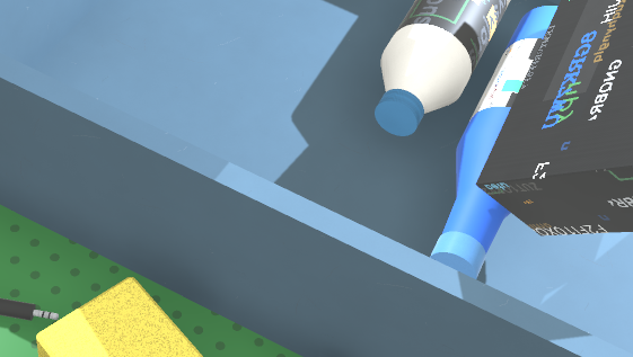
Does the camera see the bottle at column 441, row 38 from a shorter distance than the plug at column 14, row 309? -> no
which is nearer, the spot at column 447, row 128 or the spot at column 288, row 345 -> the spot at column 288, row 345
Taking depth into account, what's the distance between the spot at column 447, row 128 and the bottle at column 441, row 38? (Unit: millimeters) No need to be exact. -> 68 mm
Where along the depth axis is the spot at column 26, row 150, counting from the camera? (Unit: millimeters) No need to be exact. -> 543 mm
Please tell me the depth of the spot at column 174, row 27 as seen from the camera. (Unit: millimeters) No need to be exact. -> 710 mm
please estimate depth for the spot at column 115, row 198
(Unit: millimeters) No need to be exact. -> 539 mm
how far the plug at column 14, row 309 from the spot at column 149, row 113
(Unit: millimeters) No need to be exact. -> 168 mm
